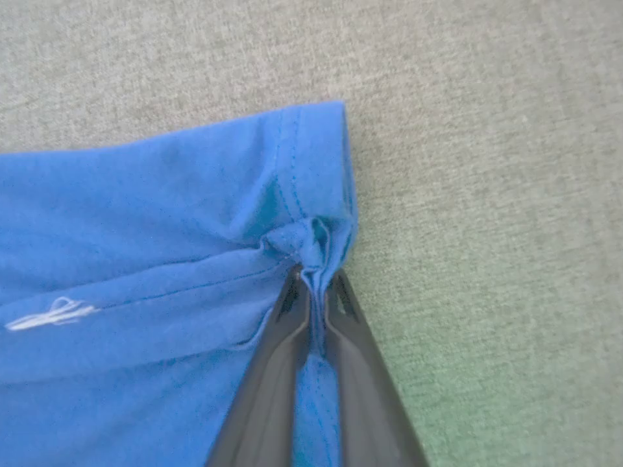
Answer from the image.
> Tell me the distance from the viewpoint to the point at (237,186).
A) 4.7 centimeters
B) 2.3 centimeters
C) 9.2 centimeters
C) 9.2 centimeters
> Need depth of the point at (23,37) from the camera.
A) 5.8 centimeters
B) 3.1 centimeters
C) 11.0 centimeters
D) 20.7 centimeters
C) 11.0 centimeters
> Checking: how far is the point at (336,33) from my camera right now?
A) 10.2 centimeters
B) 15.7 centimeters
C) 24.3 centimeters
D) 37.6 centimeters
A) 10.2 centimeters
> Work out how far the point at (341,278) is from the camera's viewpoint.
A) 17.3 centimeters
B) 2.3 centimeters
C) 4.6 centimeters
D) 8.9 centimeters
D) 8.9 centimeters
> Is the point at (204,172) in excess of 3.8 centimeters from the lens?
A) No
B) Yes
B) Yes
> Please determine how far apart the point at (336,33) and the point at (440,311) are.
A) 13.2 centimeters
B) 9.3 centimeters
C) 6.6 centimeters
B) 9.3 centimeters
